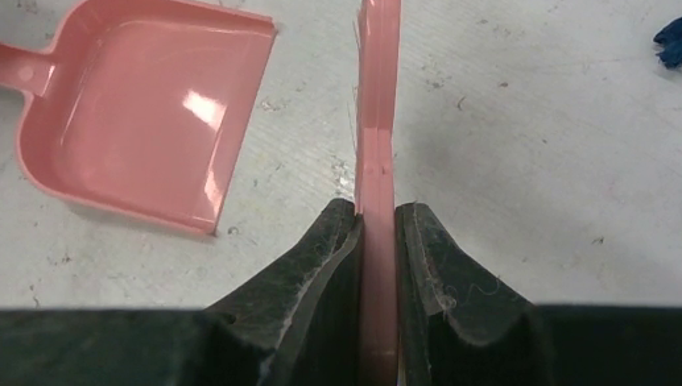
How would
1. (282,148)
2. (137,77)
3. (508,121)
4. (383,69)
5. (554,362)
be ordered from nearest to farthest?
1. (554,362)
2. (383,69)
3. (508,121)
4. (282,148)
5. (137,77)

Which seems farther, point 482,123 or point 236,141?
point 236,141

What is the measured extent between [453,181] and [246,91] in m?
0.144

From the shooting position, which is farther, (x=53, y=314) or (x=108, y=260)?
(x=108, y=260)

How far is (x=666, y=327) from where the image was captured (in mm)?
32

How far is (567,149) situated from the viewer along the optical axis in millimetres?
322

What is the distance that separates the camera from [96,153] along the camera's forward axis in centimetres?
37.9

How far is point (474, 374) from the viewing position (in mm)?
45

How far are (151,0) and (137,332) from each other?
0.391m

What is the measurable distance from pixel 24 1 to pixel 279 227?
0.858 feet

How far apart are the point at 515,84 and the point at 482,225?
0.293 ft

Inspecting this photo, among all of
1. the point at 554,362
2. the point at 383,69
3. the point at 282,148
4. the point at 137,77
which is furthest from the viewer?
the point at 137,77

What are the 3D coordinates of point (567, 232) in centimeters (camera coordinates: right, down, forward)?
(12.6, 2.2, 31.2)

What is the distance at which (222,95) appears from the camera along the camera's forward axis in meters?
0.373

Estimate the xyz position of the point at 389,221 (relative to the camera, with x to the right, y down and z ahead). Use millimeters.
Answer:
(12, 7, 137)

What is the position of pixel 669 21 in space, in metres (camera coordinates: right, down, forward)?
(0.202, -0.105, 0.328)

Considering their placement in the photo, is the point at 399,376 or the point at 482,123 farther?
the point at 482,123

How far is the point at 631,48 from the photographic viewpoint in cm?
32.8

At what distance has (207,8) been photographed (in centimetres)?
37.9

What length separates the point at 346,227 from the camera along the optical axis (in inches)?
4.83

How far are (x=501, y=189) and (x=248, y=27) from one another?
0.644 feet

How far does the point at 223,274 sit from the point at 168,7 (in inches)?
7.16

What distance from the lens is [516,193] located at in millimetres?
322
